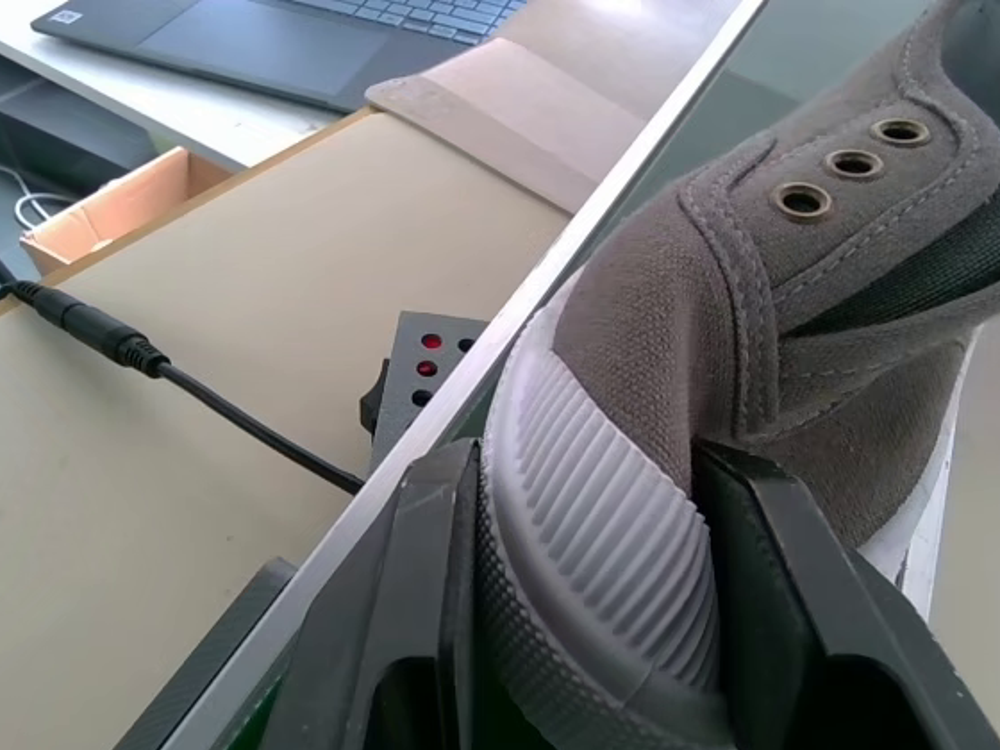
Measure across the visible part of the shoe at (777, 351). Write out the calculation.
Real span ≈ 5.8 cm
Opposite edges: (602, 246), (934, 445)
Apparent span = √((934 - 602)² + (445 - 246)²) = 387 px
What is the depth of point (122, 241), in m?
0.243
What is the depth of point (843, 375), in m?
0.092
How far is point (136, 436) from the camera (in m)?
0.204
